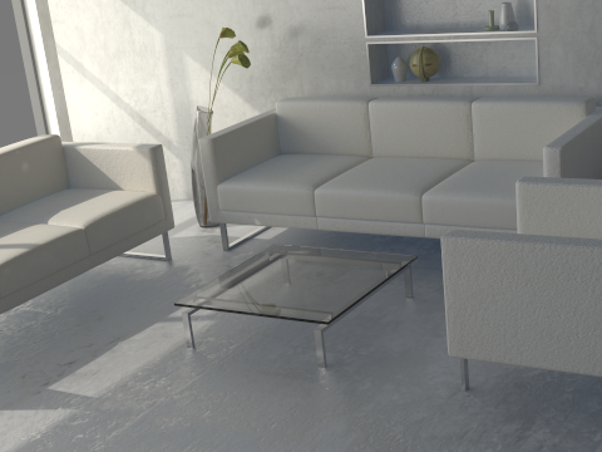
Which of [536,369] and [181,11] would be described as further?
[181,11]

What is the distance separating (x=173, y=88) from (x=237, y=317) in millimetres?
2245

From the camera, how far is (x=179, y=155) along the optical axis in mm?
6791

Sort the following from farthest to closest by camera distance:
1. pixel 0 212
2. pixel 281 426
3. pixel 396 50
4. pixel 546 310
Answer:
pixel 396 50
pixel 0 212
pixel 281 426
pixel 546 310

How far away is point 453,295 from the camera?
372 centimetres

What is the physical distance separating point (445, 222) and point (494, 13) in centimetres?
132

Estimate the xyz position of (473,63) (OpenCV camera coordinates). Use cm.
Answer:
(90, -84, 585)

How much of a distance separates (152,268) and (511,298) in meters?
2.47

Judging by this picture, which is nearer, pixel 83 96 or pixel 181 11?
pixel 181 11

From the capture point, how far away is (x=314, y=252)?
4951 millimetres

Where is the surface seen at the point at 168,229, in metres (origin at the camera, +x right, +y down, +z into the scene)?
(-0.67, 0.02, 5.67)

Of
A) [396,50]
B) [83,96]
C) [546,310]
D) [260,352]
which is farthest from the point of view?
[83,96]

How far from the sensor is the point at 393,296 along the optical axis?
4.86 m

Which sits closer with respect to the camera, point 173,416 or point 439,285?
point 173,416

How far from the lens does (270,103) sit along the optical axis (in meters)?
6.33

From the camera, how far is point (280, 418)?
384cm

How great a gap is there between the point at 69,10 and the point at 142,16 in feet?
1.86

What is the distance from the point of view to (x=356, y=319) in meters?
4.65

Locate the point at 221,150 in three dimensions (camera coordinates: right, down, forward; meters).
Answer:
(-0.40, -0.38, 5.64)

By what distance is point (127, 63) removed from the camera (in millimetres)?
6784

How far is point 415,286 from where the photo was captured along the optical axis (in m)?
4.94

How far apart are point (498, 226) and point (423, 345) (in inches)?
32.4

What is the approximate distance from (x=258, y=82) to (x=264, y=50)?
184 millimetres
